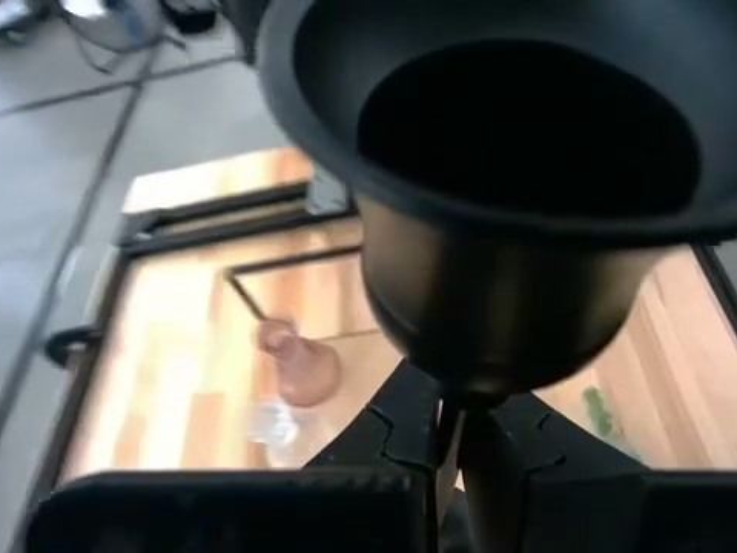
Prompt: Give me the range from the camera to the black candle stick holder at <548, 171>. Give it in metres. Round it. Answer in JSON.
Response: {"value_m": 0.09}

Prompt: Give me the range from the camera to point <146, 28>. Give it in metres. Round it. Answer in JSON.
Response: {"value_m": 3.09}

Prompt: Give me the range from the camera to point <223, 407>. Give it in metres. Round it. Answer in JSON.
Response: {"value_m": 0.56}

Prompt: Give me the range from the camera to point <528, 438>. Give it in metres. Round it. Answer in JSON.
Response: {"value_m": 0.06}

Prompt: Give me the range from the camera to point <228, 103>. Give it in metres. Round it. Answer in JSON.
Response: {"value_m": 2.55}

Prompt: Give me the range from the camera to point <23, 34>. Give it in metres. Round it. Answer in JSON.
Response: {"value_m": 3.64}

